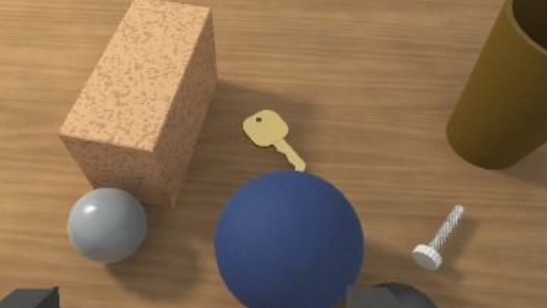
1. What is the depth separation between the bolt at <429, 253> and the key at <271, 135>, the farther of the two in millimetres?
51
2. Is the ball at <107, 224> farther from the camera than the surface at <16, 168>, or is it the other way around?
surface at <16, 168>
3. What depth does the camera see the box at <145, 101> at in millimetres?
205
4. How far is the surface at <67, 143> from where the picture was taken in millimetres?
198
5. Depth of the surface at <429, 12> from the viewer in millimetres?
354
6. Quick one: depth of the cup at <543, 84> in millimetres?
200
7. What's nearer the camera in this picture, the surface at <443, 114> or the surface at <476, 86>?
surface at <476, 86>
